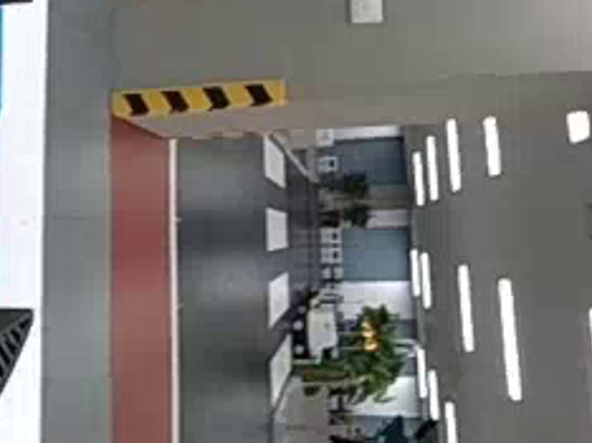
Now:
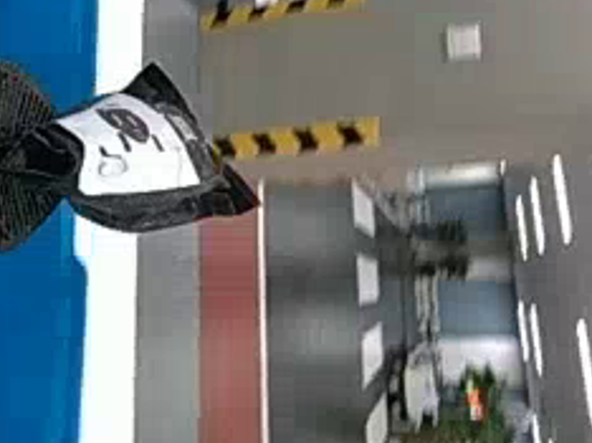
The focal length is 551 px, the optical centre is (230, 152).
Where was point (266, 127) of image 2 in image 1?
[177, 85]
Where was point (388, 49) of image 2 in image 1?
[297, 11]
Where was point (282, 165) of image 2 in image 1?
[193, 121]
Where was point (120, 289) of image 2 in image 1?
[24, 255]
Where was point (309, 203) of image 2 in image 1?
[222, 157]
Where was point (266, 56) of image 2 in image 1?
[179, 13]
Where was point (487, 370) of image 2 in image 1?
[382, 310]
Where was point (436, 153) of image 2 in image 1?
[339, 112]
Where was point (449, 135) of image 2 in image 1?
[350, 96]
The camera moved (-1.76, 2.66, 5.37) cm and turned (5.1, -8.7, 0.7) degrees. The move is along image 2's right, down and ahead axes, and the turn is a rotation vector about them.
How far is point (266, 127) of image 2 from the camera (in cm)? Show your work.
Same point in image 1: (177, 85)
Lens distortion: small
Corrected for the turn = (177, 85) rotated by (-5.1, 8.7, -0.7) degrees = (260, 135)
Shift in y = 135 - 127 = 8 px, too small to triangulate
Depth by eye: about 238.1 cm
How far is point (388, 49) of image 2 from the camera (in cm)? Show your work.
Same point in image 1: (297, 11)
Lens distortion: small
Corrected for the turn = (297, 11) rotated by (-5.1, 8.7, -0.7) degrees = (381, 58)
Shift in y = 58 - 49 = 9 px, too small to triangulate
Depth by eye: about 225.8 cm
